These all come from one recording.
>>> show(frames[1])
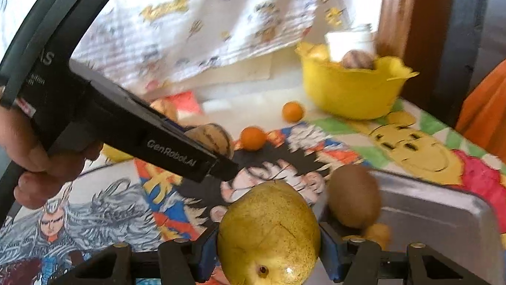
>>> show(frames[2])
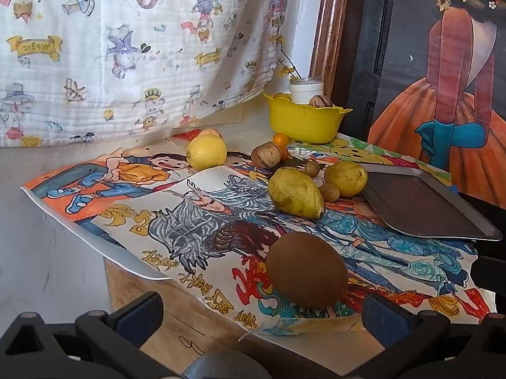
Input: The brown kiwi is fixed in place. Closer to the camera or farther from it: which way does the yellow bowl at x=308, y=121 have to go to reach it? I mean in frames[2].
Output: closer
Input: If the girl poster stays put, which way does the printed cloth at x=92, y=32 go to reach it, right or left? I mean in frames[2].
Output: right
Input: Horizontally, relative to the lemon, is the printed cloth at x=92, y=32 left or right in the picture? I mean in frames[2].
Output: left
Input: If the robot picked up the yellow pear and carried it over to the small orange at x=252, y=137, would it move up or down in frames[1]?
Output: up
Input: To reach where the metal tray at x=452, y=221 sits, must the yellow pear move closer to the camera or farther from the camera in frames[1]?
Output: farther
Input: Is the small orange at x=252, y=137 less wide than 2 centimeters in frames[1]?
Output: no
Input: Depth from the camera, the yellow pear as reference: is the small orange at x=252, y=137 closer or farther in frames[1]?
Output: farther
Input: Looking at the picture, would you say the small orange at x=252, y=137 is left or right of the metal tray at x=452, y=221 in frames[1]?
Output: left
